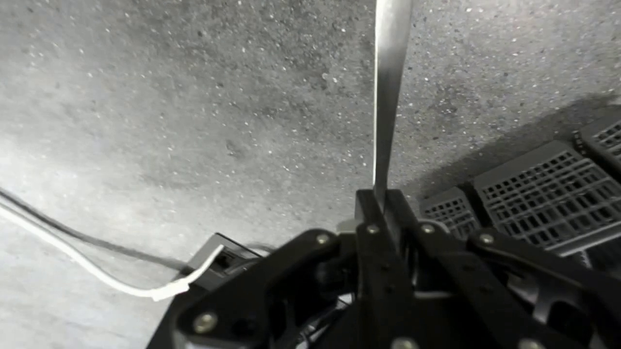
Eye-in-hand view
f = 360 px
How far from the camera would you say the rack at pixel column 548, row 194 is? around 298 millimeters
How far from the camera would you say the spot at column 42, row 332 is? around 557 millimeters
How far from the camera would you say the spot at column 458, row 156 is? around 343 millimeters
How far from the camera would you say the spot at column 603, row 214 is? around 262 millimeters
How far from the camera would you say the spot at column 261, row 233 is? around 410 millimeters
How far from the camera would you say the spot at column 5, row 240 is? around 440 millimeters
